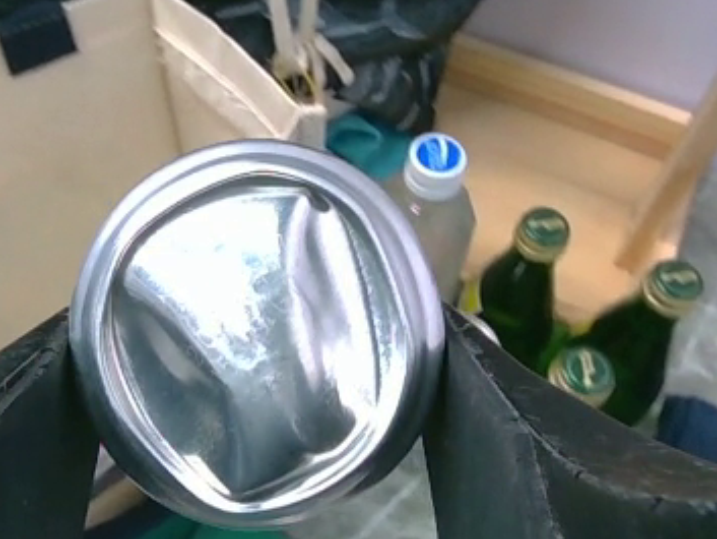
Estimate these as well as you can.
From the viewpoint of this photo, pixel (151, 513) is 44 cm away.
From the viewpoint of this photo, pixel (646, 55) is 65 cm away.
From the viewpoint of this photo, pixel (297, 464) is 11 cm away.
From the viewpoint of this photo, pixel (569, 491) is 7 cm away.
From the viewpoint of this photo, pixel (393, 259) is 12 cm away.
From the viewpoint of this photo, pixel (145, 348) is 11 cm away.
